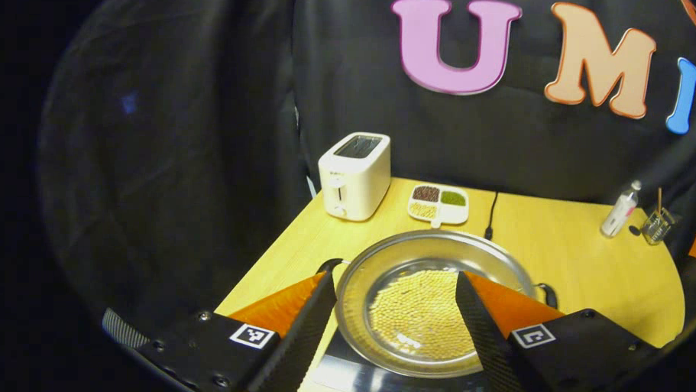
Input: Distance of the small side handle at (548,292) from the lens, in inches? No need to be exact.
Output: approx. 13 in
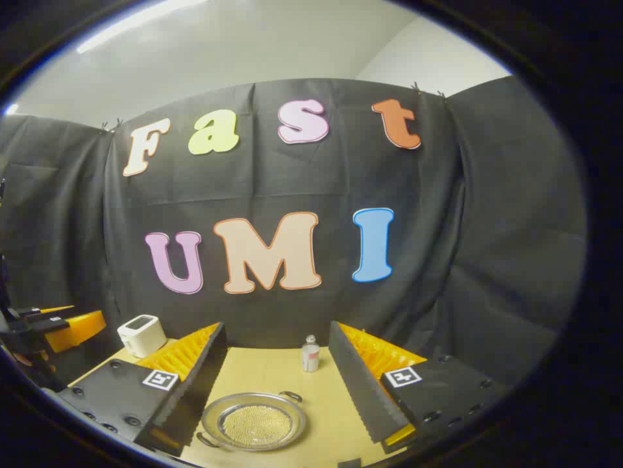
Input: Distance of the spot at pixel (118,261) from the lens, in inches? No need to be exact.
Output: approx. 27 in
